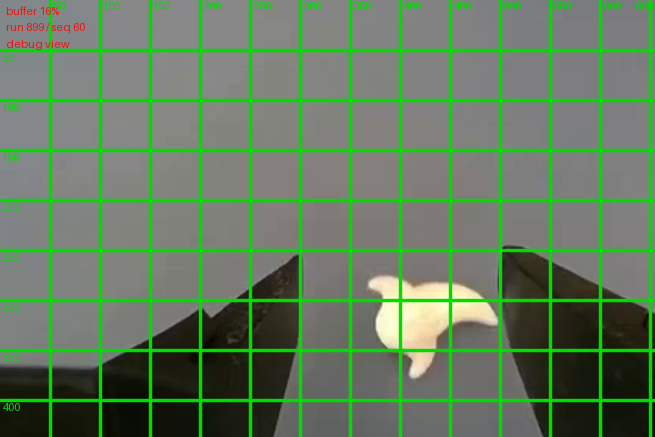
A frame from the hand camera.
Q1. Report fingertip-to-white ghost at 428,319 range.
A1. 1.0 in

